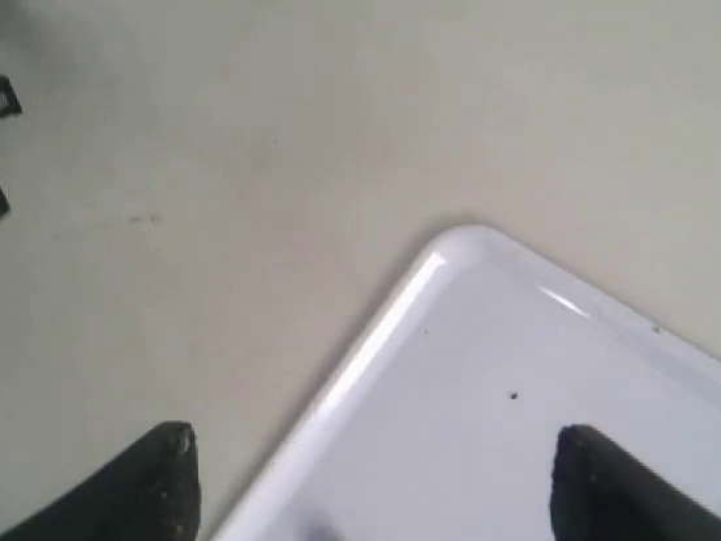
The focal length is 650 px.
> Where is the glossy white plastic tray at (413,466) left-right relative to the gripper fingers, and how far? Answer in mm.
right: 20 mm
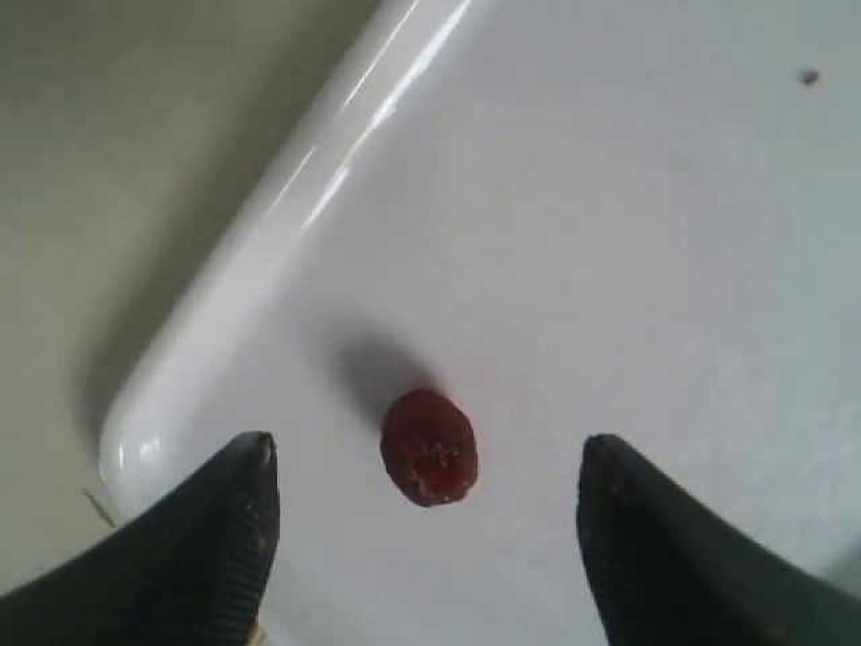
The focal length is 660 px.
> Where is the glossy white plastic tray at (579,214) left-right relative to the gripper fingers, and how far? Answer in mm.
right: 39 mm
